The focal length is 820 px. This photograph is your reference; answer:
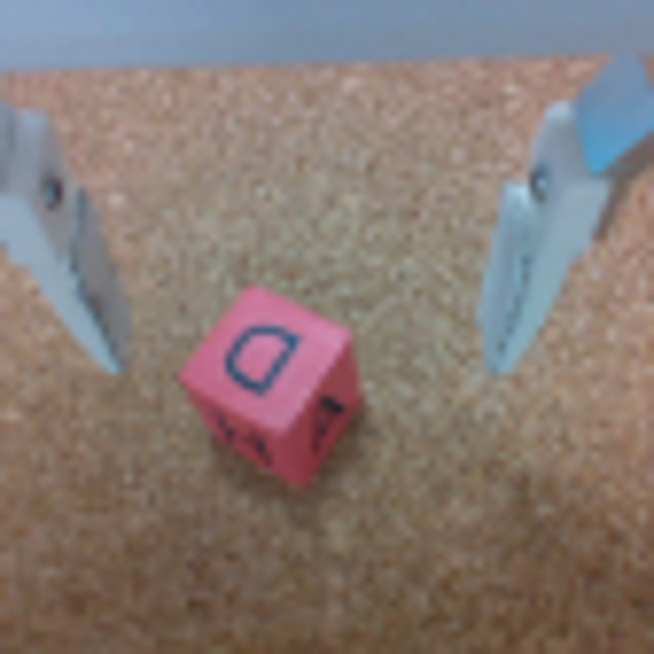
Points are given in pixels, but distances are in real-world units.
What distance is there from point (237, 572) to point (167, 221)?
0.418 feet

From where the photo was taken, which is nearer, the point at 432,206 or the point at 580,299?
the point at 580,299

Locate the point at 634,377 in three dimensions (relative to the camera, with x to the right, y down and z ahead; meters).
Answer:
(0.088, 0.015, 0.241)

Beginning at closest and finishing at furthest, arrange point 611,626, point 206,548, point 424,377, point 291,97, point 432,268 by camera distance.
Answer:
point 611,626 < point 206,548 < point 424,377 < point 432,268 < point 291,97

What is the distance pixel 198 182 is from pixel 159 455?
10.5 centimetres

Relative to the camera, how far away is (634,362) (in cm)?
24.4

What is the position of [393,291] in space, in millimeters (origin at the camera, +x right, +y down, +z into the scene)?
(19, -12, 265)

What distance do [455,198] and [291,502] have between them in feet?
0.391

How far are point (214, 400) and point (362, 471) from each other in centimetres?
5.0

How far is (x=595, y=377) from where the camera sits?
24.2 cm

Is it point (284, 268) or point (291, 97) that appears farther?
point (291, 97)

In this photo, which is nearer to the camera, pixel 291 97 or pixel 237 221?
pixel 237 221

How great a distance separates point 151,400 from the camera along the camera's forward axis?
253mm

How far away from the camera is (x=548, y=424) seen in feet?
0.774

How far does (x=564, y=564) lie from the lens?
21.6 centimetres

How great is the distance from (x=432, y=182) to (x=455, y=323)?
0.058 metres

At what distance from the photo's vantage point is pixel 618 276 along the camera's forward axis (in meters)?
0.259

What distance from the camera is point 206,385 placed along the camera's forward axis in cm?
21.3

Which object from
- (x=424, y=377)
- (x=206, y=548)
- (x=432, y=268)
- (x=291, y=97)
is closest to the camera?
(x=206, y=548)

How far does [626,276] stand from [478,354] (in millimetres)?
54

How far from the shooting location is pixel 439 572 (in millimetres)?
218

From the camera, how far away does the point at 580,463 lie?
0.229 meters

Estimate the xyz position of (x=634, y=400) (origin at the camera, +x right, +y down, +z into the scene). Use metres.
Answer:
(0.086, 0.021, 0.237)
